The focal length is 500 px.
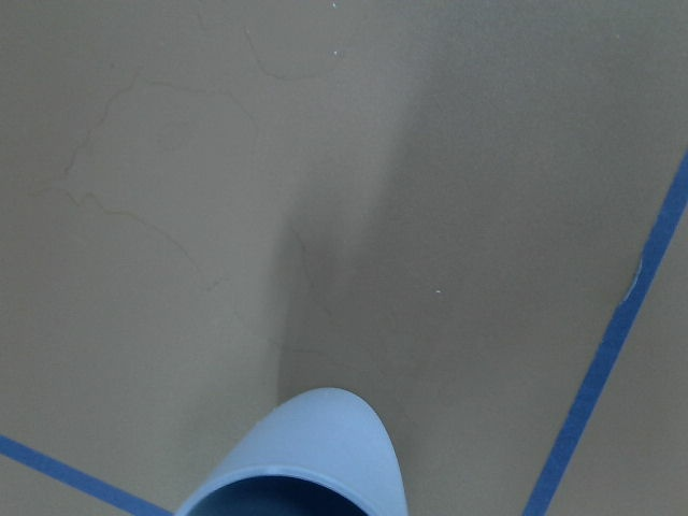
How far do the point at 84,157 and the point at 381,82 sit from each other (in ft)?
0.514

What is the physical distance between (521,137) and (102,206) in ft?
0.699

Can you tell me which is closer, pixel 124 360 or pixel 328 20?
pixel 328 20

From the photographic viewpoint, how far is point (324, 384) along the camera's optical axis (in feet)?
0.825

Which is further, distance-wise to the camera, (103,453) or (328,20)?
(103,453)

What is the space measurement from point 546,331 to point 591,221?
5.6 cm

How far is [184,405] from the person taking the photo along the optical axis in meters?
0.260

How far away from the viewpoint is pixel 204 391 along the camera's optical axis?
0.258 m

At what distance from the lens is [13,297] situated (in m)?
0.265

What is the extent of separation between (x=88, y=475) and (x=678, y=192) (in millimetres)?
332

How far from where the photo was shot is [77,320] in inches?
10.32

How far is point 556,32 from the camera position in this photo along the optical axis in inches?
9.10

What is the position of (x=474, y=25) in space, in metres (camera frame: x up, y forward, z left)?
(0.109, 0.235, -0.062)

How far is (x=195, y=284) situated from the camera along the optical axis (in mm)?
254

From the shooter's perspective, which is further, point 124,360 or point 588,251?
point 124,360

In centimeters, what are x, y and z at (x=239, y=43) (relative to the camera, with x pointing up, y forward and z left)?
(10.5, 24.5, 5.2)

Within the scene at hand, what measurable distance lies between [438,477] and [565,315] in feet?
0.336

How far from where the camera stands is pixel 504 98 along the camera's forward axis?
23.5 cm

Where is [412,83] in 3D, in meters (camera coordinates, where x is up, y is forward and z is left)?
(0.083, 0.239, -0.033)

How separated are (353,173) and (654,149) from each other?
0.141 metres

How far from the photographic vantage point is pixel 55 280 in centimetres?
26.2
